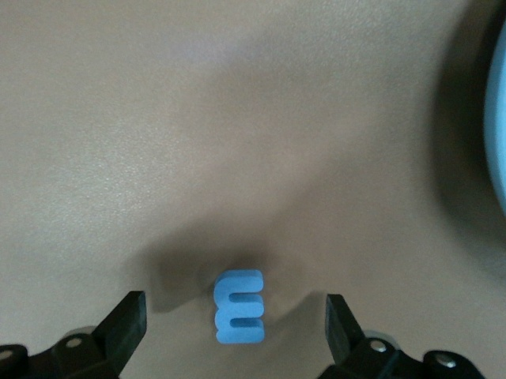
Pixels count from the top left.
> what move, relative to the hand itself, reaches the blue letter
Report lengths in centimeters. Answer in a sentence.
Move the gripper 0.2 centimetres right, 0.8 centimetres up and 1.4 centimetres back.
